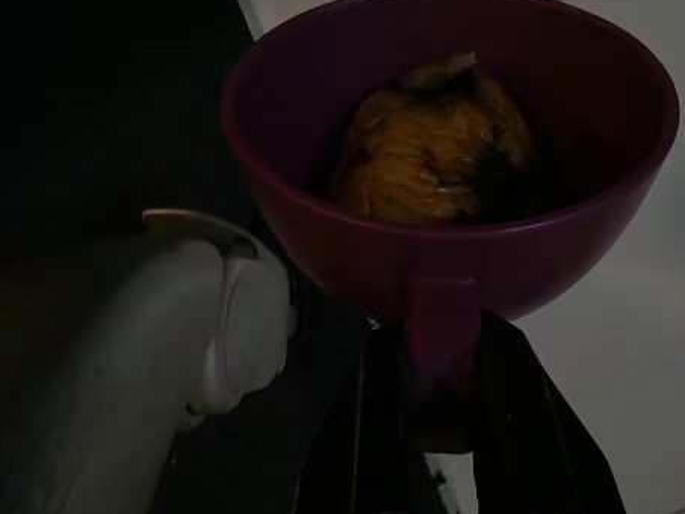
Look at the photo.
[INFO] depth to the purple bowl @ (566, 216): 9.1 cm
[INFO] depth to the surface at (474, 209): 13.6 cm
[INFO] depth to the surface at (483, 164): 14.3 cm
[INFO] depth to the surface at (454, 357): 9.3 cm
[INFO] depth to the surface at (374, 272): 10.4 cm
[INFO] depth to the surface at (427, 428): 9.3 cm
